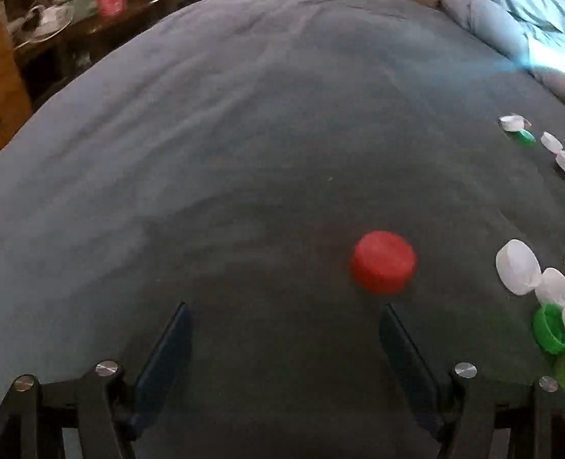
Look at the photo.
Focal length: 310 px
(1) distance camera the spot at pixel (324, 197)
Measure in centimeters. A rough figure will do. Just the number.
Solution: 17
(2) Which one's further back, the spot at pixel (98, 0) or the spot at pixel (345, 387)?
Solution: spot at pixel (98, 0)
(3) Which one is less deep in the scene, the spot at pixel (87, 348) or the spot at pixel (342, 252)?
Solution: spot at pixel (87, 348)
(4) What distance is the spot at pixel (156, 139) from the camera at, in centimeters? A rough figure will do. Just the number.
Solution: 19
